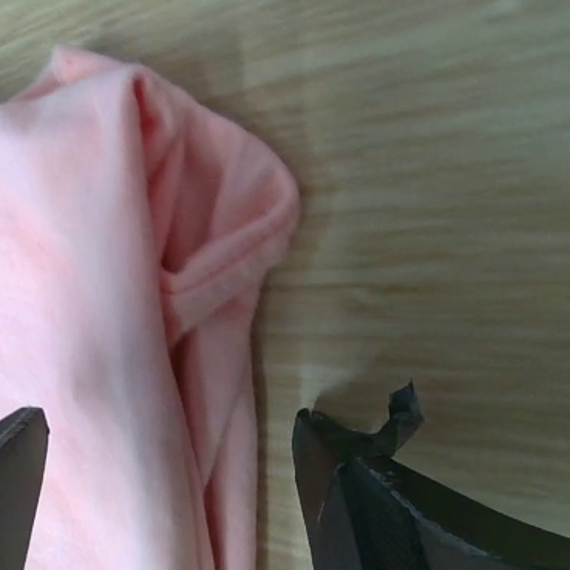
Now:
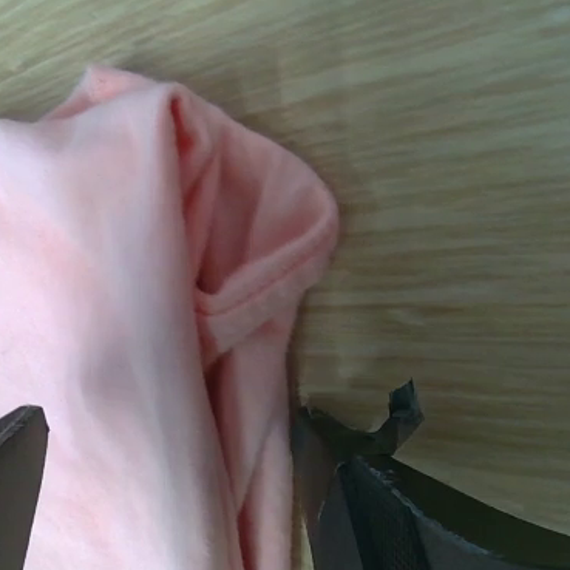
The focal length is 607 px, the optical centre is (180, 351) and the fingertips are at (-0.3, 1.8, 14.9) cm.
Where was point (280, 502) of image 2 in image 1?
[245, 479]
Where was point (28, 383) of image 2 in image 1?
out of view
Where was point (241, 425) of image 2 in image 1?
[206, 401]
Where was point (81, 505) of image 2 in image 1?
[52, 484]
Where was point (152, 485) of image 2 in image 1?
[121, 465]
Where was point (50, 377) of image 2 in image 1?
[21, 357]
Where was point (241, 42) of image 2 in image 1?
[205, 25]
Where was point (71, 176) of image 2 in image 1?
[39, 158]
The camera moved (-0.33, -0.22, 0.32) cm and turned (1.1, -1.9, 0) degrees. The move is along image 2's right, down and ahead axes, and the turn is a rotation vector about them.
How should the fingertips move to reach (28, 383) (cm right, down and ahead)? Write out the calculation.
In image 1: out of view, so can't triangulate
Depth ≈ 17.8 cm
Right of the camera = (x − centre x) × depth / focal length = (28 − 180) × 17.8 / 607 = -4.5 cm
Down from the camera = (y − centre y) × depth / focal length = (383 − 351) × 17.8 / 607 = 0.9 cm
From the fingertips = (right, down, depth) − fingertips = (-4.5, 0.9, 17.8) − (-0.3, 1.8, 14.9) = (-4.2, -0.9, 2.9) cm
Would the fingertips close on that exact spot? no
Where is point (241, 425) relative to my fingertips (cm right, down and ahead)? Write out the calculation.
In image 1: (206, 401)
Lens distortion: small
Corrected for the turn = (206, 401) rotated by (-1.1, 1.9, 0) degrees = (226, 413)
Shift in x = 226 − 241 = -15 px
Pixels from centre = 226 − 180 = 46 px
Depth = (focal length × move right − pixels from centre × move ahead) / shift = (607 × (-0.33) − 46 × 0.32) / (-15) = (-200.31 − 14.72) / (-15) = -215.03 / (-15) = 14.3 cm
Right of the camera = (x − centre x) × depth / focal length = (241 − 180) × 14.3 / 607 = 1.4 cm
Down from the camera = (y − centre y) × depth / focal length = (425 − 351) × 14.3 / 607 = 1.7 cm
From the fingertips = (right, down, depth) − fingertips = (1.4, 1.7, 14.3) − (-0.3, 1.8, 14.9) = (1.7, -0.1, -0.6) cm
Would the fingertips close on that exact spot? yes
